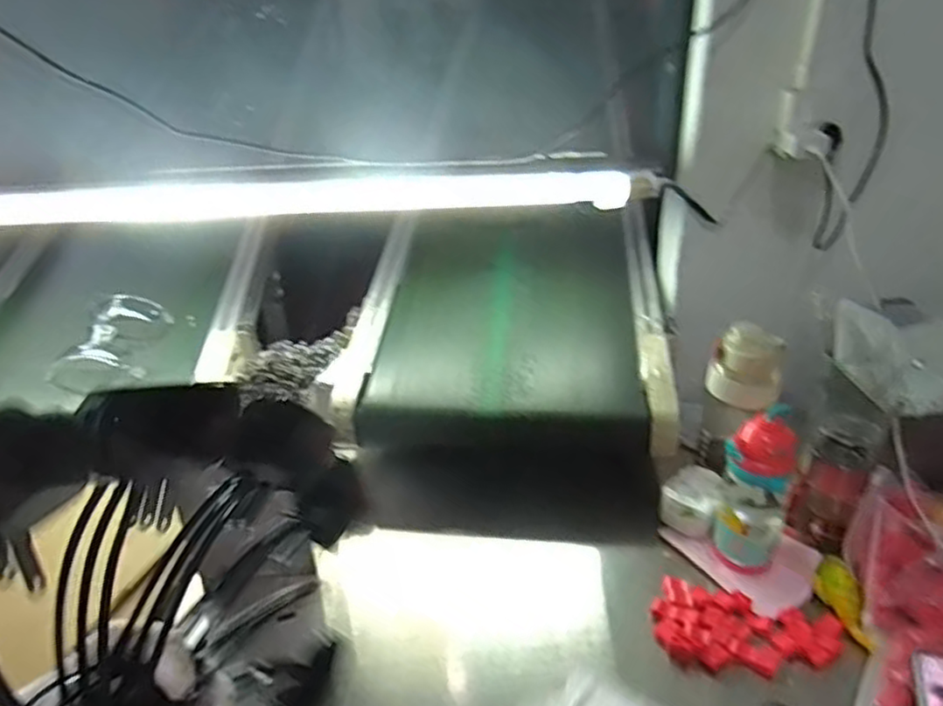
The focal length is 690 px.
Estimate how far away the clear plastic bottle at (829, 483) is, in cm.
82.7
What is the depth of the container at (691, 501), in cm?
91.2
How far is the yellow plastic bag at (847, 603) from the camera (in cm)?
78.0
